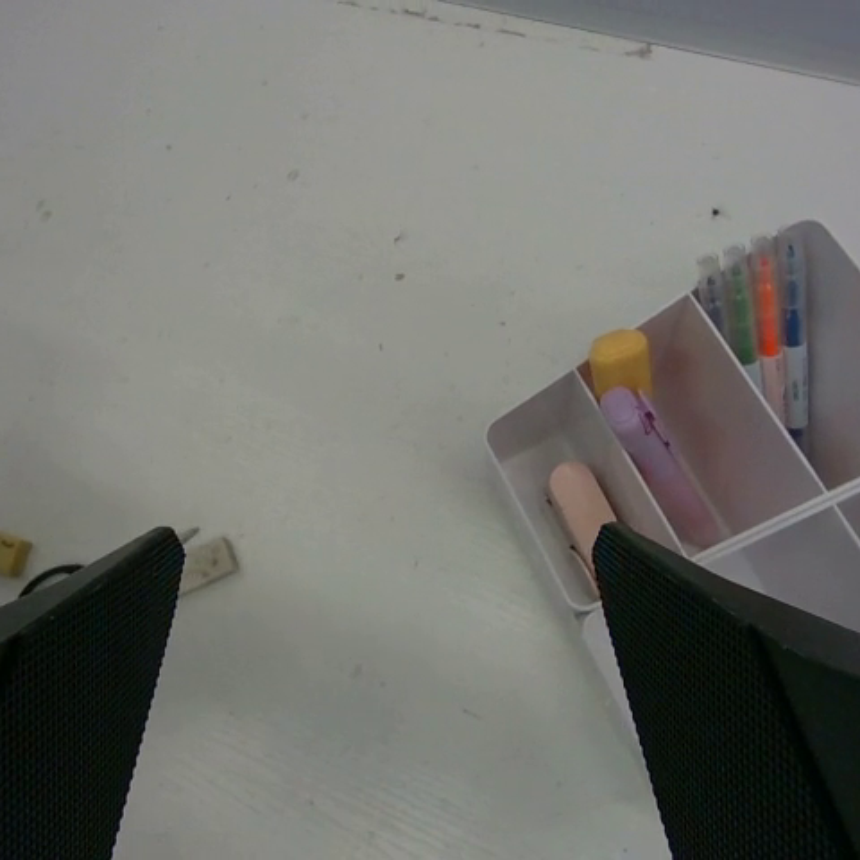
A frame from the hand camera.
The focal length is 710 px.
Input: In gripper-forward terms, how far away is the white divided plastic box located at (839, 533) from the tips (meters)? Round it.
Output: About 0.05 meters
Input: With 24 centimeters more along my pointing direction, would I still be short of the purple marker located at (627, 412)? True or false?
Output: False
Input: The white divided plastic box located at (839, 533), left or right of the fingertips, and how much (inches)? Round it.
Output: Right: 6 inches
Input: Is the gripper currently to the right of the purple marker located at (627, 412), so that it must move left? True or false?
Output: False
